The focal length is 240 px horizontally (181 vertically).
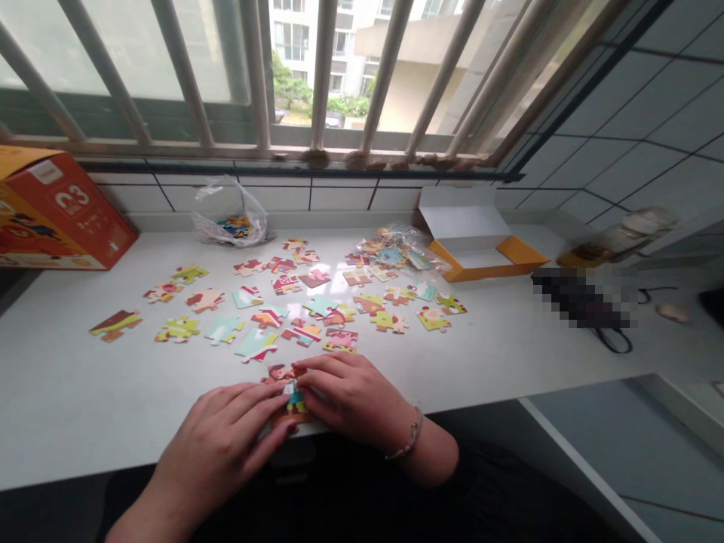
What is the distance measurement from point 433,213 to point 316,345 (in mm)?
470

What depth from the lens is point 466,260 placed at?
2.058 feet

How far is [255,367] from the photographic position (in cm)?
32.5

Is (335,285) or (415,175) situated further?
(415,175)

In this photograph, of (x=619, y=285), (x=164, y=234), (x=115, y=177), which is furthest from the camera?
(x=619, y=285)

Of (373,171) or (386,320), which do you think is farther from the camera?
(373,171)

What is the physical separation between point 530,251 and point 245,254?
646 millimetres

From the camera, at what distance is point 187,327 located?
0.341 metres

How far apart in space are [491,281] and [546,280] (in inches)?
5.43

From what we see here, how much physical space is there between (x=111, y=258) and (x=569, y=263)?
98.3 centimetres

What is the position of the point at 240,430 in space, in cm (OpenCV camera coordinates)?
(-12.2, 21.4, 22.6)

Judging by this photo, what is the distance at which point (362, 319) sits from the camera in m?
0.430

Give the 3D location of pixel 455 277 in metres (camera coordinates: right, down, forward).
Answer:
(0.196, 0.018, 0.560)

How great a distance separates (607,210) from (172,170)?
100.9cm

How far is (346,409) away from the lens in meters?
0.267

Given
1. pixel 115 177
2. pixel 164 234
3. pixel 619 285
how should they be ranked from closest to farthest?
pixel 115 177
pixel 164 234
pixel 619 285

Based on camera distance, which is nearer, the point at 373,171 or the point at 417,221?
the point at 373,171

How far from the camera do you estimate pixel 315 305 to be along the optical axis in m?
0.429

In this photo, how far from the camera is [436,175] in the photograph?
0.585 metres

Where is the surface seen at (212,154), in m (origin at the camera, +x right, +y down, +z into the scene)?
(-0.271, -0.284, 0.403)

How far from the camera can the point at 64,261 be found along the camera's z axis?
0.340 metres

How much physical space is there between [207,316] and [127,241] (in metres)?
0.295

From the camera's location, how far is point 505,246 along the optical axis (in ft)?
2.216
